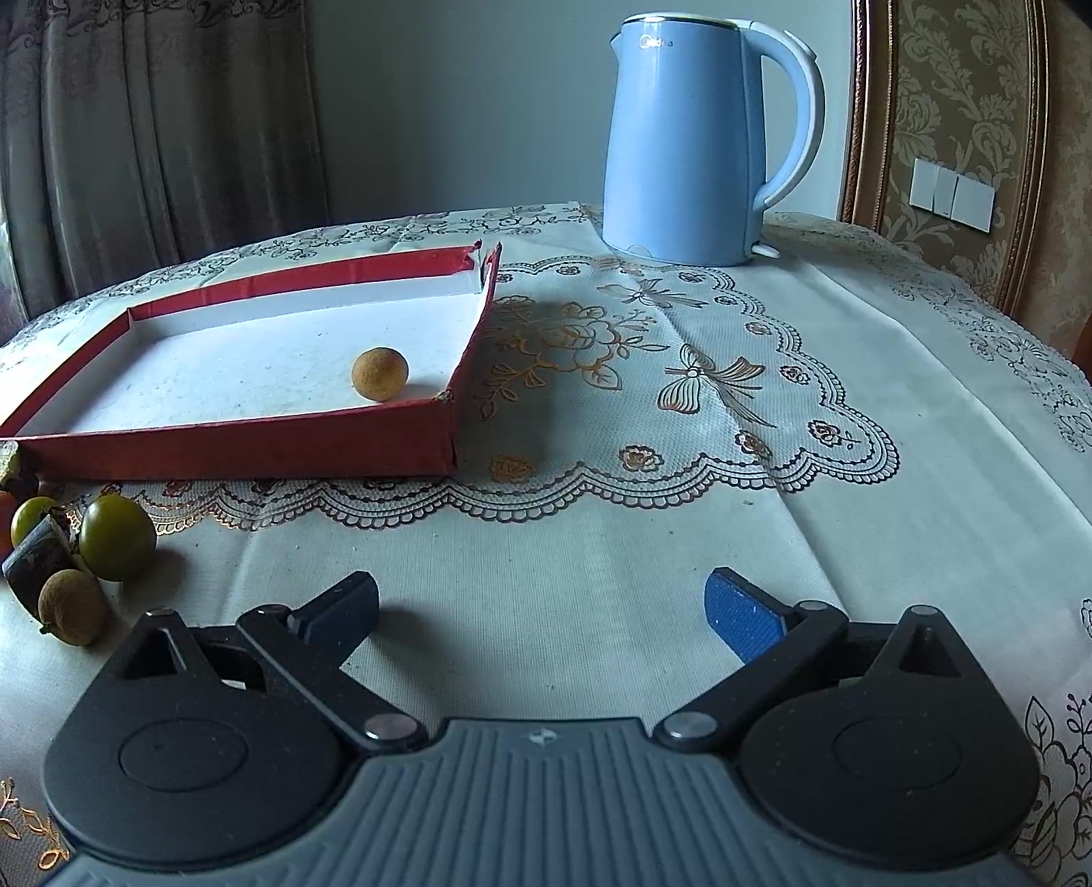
If y grows downward from the top of the photo, does the small round brown fruit near column 381, row 370 have a bigger y than the blue kettle?
Yes
If a level laser beam moves upward across the image from its bottom, which of the blue kettle or the small round brown fruit near column 381, row 370 does it cross first?
The small round brown fruit
Which direction, right or left from the camera's perspective, does the blue kettle travel if someone pushes it directly away from the small round brown fruit near column 381, row 370?
Right
If the rule is 'grab the small round brown fruit near column 381, row 370 unless it is closer to the camera than the blue kettle', should the small round brown fruit near column 381, row 370 be grabbed?
No
